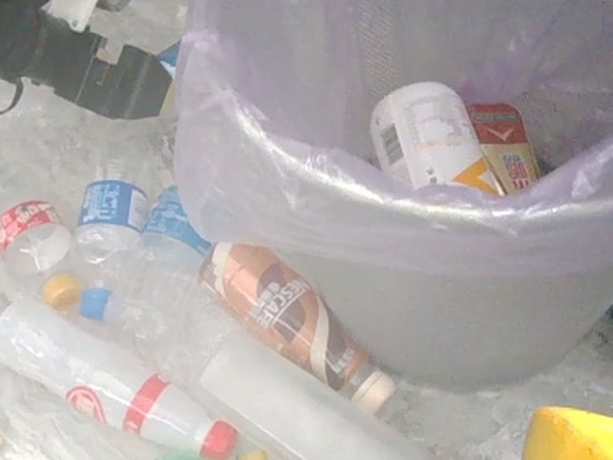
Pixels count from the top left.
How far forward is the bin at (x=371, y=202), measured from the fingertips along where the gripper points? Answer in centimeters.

13.0

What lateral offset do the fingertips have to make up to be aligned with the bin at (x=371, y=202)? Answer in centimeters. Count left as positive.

-4.4

